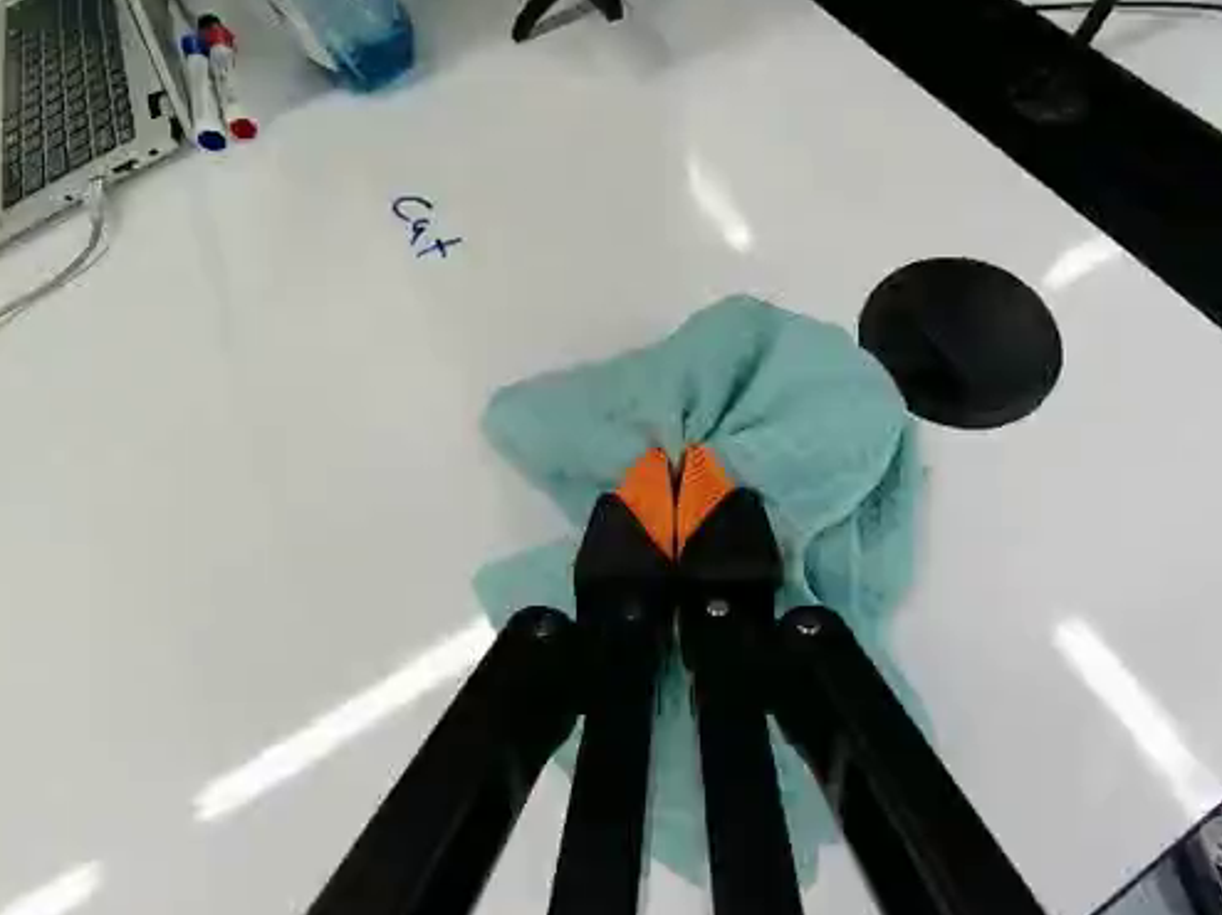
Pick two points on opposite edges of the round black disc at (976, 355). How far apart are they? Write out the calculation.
True size ≈ 8.8 cm
Edge pixels: (907, 265), (1023, 416)
Size in the image = √((1023 - 907)² + (416 - 265)²) = 190 px
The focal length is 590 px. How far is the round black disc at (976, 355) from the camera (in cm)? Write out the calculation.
Depth = focal length · true size / size in the image = 590 · 8.8 / 190 = 27.3 cm
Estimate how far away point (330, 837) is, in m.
0.221
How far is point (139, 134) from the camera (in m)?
0.393
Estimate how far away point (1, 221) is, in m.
0.377
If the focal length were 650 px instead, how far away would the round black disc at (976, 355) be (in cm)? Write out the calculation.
Depth = focal length · true size / size in the image = 650 · 8.8 / 190 = 30.1 cm
